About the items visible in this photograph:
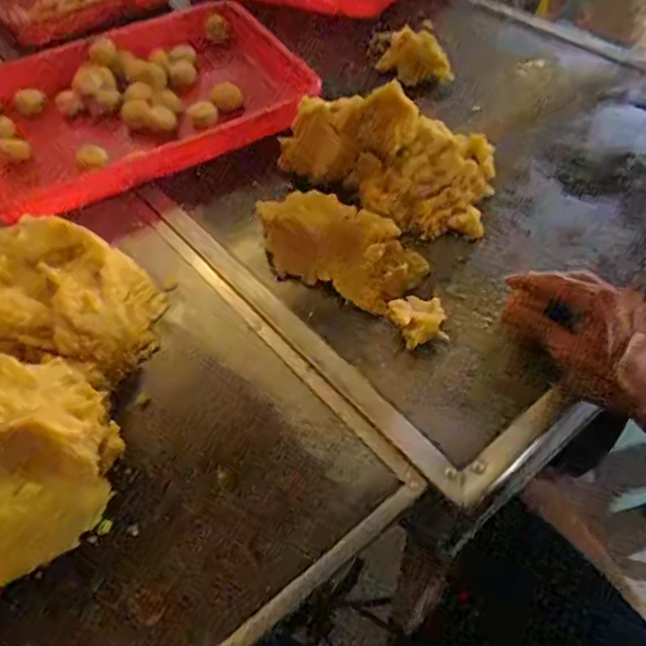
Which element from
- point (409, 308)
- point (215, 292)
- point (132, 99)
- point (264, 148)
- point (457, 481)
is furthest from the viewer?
point (132, 99)

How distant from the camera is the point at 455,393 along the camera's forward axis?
48.7cm

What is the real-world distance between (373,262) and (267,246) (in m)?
0.108

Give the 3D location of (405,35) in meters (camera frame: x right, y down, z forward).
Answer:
(0.105, -0.367, 0.752)

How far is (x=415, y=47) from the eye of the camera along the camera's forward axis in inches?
30.55

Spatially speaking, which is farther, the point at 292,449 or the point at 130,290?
the point at 130,290

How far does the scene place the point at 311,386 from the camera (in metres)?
0.505

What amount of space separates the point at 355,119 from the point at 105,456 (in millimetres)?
393

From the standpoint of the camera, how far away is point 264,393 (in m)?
0.509

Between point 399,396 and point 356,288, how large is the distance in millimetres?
114

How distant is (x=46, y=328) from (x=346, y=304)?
256 millimetres

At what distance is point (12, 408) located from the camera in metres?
0.417

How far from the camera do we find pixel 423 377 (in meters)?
0.496

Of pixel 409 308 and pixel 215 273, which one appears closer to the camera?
pixel 409 308

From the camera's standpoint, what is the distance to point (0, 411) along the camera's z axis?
1.353 ft

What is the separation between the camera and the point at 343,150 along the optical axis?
1.995 feet

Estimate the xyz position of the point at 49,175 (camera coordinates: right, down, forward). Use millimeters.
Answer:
(-346, -186, 750)

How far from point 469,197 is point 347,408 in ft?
0.889

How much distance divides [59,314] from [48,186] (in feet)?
1.083

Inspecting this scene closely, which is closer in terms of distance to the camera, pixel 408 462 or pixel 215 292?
pixel 408 462

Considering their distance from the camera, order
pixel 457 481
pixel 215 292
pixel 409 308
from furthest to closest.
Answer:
pixel 215 292, pixel 409 308, pixel 457 481

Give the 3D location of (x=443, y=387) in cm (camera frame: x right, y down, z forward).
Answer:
(9.9, 5.3, 49.0)

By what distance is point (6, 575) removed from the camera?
1.328 ft
